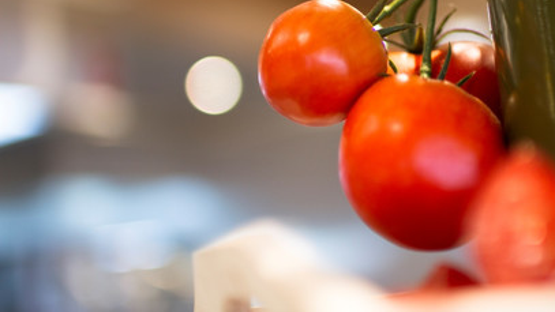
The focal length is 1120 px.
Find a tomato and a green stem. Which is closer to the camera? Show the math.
Tomato: at (417, 158), depth ≈ 27.5 cm
Green stem: at (430, 32), depth ≈ 32.5 cm
Depths: 27.5 < 32.5
Closer: tomato
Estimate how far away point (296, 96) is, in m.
0.309
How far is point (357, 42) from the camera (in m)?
0.310
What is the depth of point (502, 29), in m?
0.295
